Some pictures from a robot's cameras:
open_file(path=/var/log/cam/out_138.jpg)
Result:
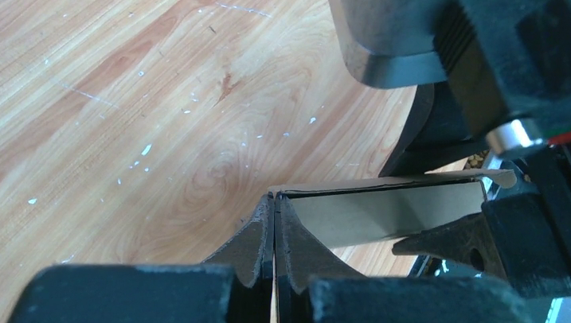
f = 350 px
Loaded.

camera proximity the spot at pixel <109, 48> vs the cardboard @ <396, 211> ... the cardboard @ <396, 211>
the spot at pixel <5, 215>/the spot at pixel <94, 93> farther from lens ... the spot at pixel <94, 93>
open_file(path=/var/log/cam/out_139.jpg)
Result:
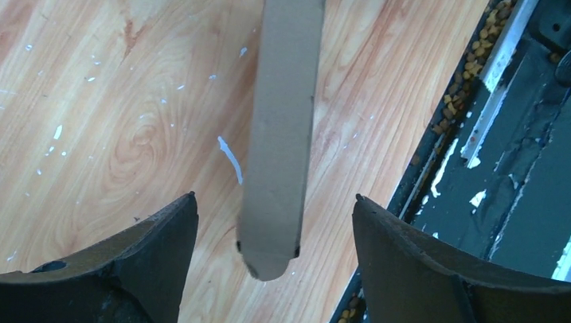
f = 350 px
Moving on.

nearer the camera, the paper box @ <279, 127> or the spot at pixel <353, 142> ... the paper box @ <279, 127>
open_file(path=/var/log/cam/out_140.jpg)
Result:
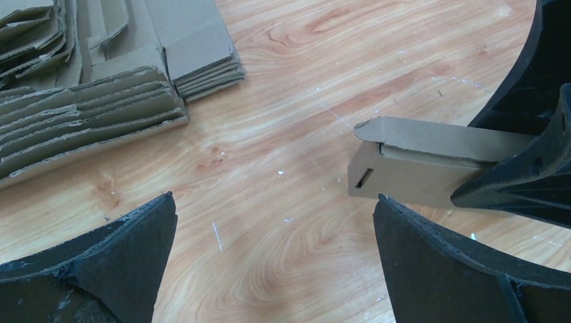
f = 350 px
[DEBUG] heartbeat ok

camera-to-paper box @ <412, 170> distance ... 21.3 cm
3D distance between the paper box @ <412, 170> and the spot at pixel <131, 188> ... 21.0 cm
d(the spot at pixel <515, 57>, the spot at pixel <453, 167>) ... 21.3 cm
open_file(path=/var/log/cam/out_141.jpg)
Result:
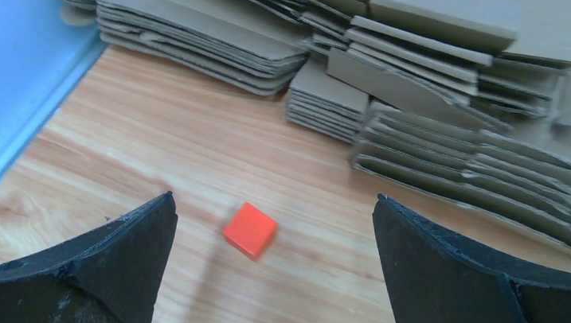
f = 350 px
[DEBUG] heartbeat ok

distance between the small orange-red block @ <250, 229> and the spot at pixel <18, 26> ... 26.6 cm
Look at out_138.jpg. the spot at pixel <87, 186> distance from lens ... 20.8 cm
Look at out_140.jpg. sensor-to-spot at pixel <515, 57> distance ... 33.9 cm
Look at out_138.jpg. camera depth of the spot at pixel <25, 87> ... 20.7 cm
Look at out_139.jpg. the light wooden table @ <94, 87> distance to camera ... 21.0 cm
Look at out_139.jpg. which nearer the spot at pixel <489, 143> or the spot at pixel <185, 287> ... the spot at pixel <185, 287>
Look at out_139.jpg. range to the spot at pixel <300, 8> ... 13.9 cm
